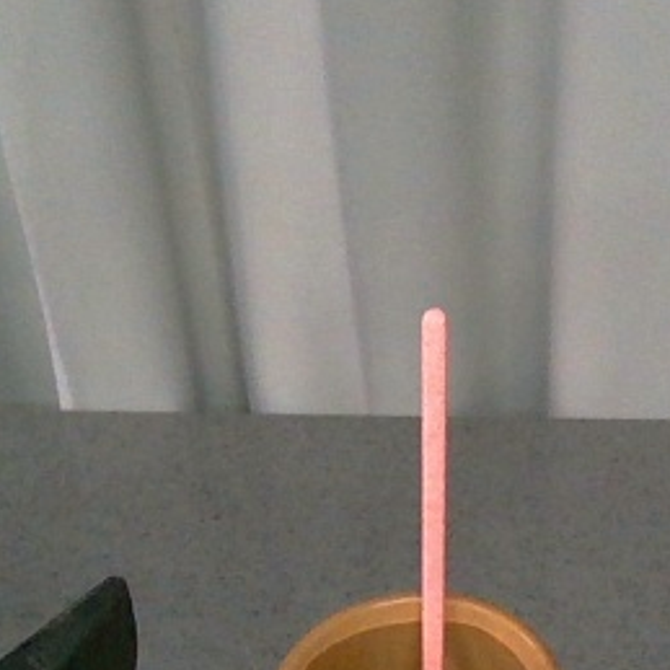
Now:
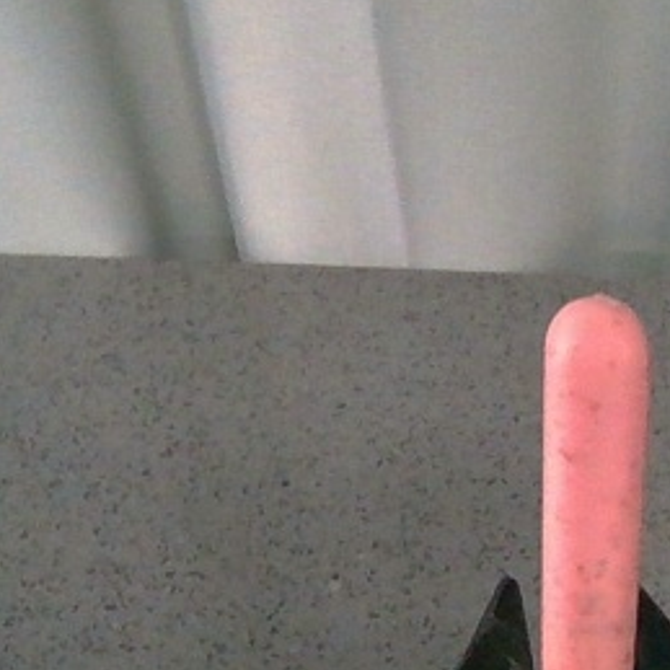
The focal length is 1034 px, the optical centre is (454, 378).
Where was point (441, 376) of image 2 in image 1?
[389, 472]
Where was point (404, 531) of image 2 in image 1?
[367, 553]
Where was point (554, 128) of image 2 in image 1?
[459, 321]
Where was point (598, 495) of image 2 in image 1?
[420, 348]
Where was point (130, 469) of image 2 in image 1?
[193, 526]
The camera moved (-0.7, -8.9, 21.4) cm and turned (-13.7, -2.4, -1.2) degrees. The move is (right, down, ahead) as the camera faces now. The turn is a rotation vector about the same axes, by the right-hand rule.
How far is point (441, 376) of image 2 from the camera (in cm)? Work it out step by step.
Same point in image 1: (389, 472)
Lens distortion: small
Without the rotation = (389, 472) rotated by (13.7, 2.4, 1.2) degrees = (433, 222)
Shift in y = 222 − 376 = -154 px
Pixels from centre = 222 − 378 = -156 px
Depth = (focal length × move down − pixels from centre × move ahead) ÷ shift = (1034 × (-8.9) − (-156) × 21.4) ÷ (-154) = (-9202.6 − (-3338.4)) ÷ (-154) = -5864.2 ÷ (-154) = 38.1 cm
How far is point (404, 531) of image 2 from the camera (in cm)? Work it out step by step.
Same point in image 1: (367, 553)
Lens distortion: small
Without the rotation = (367, 553) rotated by (13.7, 2.4, 1.2) degrees = (410, 302)
Shift in y = 302 − 531 = -229 px
Pixels from centre = 302 − 378 = -76 px
Depth = (focal length × move down − pixels from centre × move ahead) ÷ shift = (1034 × (-8.9) − (-76) × 21.4) ÷ (-229) = (-9202.6 − (-1626.4)) ÷ (-229) = -7576.2 ÷ (-229) = 33.1 cm
